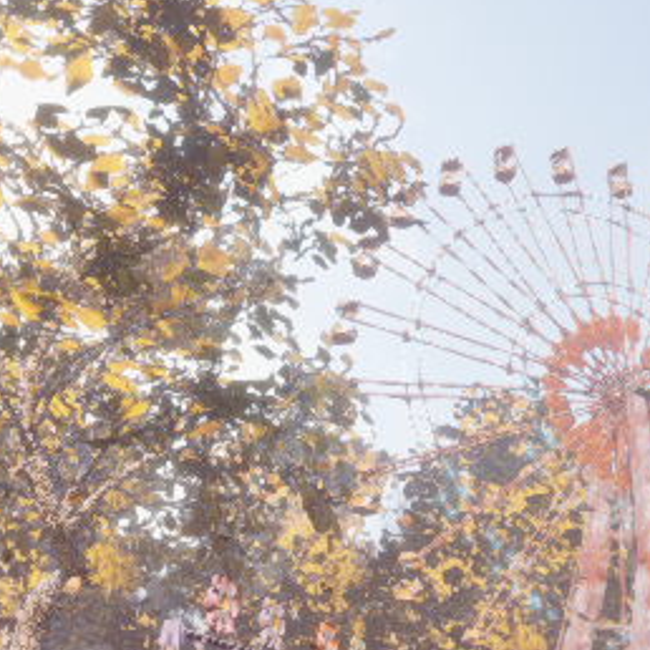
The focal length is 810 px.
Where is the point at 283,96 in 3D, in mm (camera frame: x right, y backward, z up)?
(-1275, -25019, 7083)

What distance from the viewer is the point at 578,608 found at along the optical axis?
51.7 metres

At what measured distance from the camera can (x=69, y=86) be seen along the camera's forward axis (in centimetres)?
2255

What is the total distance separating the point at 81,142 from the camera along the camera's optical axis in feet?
75.8

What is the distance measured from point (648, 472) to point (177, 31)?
4200 cm

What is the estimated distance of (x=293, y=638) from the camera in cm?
5822

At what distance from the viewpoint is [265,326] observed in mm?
28814

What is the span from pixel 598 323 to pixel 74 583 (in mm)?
47930

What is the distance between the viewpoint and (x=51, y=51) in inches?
838

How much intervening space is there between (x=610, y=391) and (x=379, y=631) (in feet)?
79.1

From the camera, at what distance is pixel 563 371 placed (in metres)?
54.9

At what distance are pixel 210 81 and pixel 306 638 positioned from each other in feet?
153

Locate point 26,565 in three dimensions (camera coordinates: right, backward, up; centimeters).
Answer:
(-1957, -5291, -1577)

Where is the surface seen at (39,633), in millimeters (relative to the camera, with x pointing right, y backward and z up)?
(-11587, -32693, -12509)

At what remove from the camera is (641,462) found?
51404 millimetres

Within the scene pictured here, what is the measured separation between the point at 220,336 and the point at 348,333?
8.68m

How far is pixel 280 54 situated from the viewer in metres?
25.7

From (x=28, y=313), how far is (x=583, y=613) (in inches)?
1528
